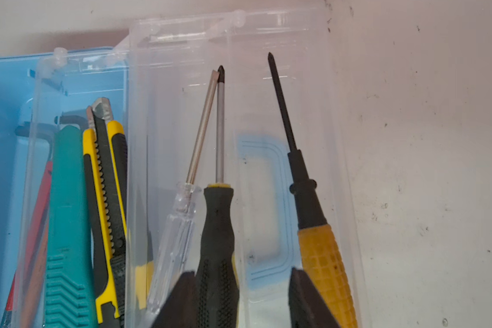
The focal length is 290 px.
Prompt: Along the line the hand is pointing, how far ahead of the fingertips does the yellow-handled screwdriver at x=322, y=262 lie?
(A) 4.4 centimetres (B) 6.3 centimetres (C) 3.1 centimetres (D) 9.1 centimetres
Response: (A) 4.4 centimetres

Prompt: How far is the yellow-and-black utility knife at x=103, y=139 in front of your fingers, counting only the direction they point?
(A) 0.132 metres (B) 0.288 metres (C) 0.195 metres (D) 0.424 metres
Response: (A) 0.132 metres

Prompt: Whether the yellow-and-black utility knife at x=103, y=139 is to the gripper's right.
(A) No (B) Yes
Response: (A) No

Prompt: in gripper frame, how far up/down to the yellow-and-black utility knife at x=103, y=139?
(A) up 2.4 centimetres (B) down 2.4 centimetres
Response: (B) down 2.4 centimetres

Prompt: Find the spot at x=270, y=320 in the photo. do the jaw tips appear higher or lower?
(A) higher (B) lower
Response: (A) higher

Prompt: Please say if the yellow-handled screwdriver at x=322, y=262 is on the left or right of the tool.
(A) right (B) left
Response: (A) right

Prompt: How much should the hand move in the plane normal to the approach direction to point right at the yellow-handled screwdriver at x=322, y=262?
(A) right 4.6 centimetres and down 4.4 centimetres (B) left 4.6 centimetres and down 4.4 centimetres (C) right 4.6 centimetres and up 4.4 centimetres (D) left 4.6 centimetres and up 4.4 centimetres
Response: (A) right 4.6 centimetres and down 4.4 centimetres

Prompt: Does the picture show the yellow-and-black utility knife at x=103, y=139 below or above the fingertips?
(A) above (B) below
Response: (A) above

